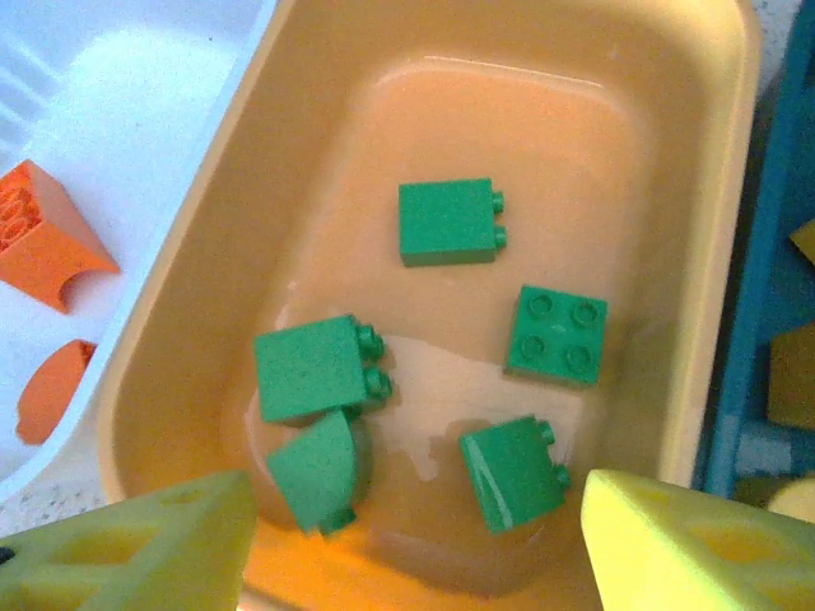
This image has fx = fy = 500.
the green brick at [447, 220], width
Just about 1.5 inches.

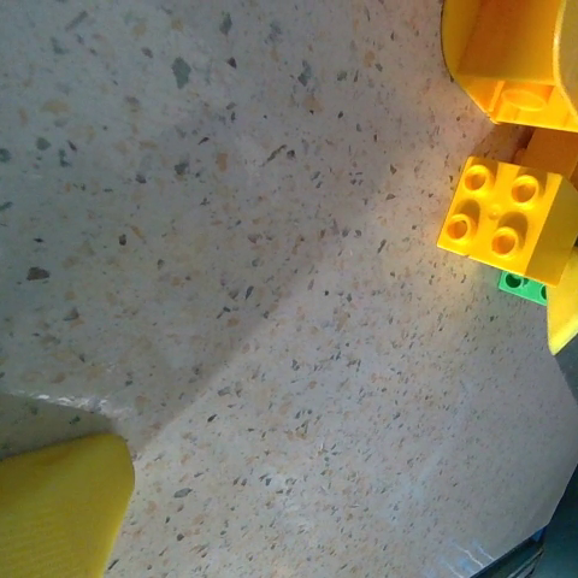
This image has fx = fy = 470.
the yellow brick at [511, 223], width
Just about 1.2 inches.

